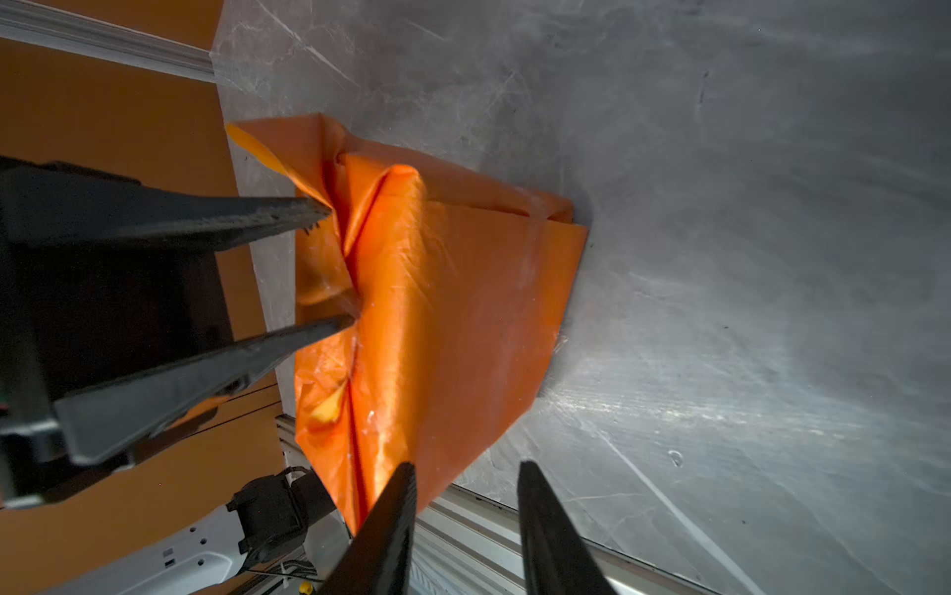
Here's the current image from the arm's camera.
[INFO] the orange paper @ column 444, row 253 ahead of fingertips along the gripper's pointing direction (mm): 50
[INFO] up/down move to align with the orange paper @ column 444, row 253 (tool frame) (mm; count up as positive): 46
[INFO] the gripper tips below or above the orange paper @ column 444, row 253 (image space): below
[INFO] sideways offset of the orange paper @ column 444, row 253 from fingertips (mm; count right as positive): -9
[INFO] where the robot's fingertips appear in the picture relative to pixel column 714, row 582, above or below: above
